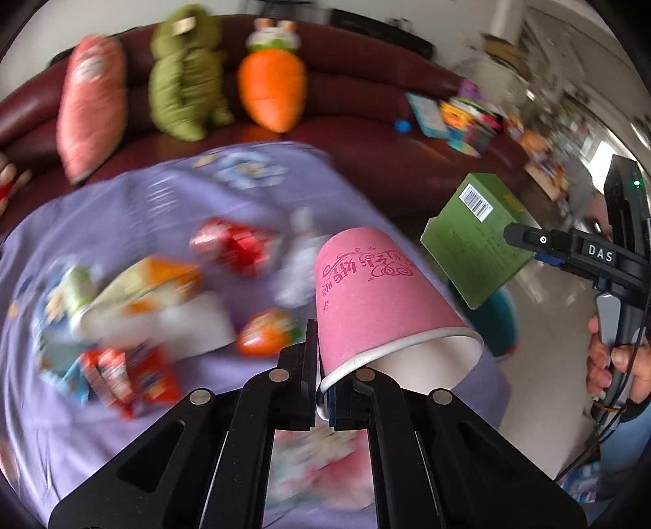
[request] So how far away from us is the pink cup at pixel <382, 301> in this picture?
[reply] ~9 centimeters
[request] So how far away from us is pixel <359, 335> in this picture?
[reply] ~8 centimeters
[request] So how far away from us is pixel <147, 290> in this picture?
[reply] ~17 centimeters
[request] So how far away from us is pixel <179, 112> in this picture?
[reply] ~55 centimeters
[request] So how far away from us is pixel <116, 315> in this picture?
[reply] ~16 centimeters
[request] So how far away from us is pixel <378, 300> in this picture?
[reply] ~9 centimeters
